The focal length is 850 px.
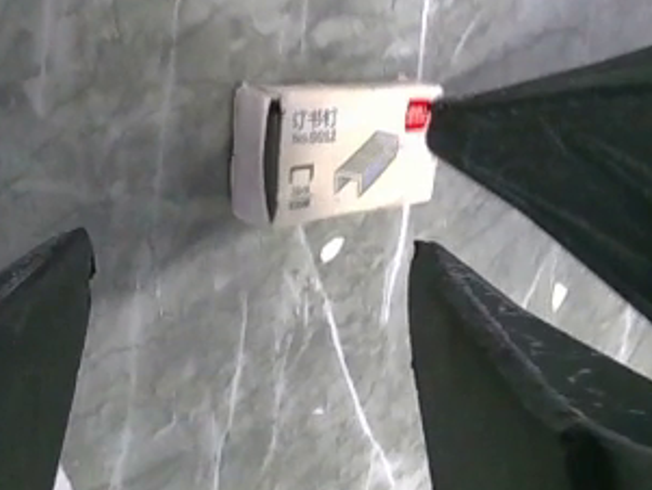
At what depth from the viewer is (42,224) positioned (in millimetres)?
175

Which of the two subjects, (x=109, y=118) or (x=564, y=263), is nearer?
(x=109, y=118)

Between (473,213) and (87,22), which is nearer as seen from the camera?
(87,22)

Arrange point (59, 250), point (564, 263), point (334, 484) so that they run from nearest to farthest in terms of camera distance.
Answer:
point (59, 250) < point (334, 484) < point (564, 263)

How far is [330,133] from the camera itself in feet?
0.642

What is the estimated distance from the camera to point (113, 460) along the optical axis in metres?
0.201

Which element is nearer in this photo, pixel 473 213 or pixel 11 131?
pixel 11 131

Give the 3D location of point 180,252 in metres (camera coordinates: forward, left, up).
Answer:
(0.198, 0.034, -0.001)

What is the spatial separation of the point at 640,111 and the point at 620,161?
0.042ft

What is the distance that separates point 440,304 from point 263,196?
82mm

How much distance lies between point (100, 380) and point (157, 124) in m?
0.059

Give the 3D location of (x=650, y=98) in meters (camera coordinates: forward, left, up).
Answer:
(0.184, -0.070, 0.032)

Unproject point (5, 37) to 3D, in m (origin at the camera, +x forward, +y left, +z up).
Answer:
(0.159, 0.063, 0.040)

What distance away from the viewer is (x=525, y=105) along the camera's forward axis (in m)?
0.200

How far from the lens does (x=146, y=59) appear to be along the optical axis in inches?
7.05

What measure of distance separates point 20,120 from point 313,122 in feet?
0.209

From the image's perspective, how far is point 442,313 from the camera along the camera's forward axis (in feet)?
0.389

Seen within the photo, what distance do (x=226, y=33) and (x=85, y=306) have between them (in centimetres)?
7.5

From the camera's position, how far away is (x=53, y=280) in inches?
4.90

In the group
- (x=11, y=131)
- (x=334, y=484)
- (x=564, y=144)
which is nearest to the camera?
(x=11, y=131)

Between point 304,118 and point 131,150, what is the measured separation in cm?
3.9

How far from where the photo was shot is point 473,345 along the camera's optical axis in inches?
3.98

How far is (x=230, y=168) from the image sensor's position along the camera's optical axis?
0.200 m
